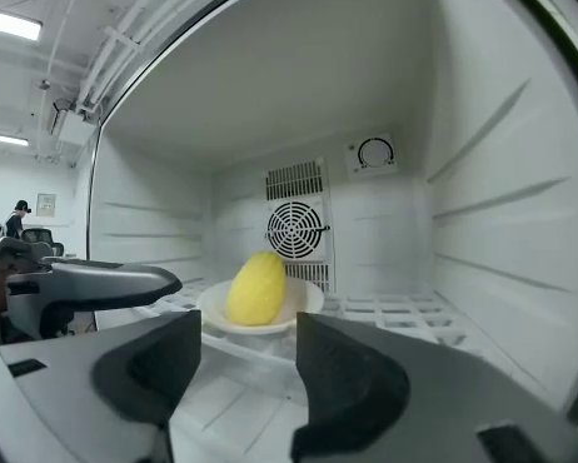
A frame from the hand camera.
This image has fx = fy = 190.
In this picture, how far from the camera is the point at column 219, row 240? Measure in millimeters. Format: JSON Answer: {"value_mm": 326}
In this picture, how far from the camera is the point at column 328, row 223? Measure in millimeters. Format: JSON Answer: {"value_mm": 258}
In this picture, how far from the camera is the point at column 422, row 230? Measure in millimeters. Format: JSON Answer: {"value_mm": 215}
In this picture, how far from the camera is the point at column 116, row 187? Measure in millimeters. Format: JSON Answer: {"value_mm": 177}
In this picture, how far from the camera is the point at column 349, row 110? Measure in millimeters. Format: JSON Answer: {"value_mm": 200}
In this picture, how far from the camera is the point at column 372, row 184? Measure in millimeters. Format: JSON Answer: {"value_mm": 239}
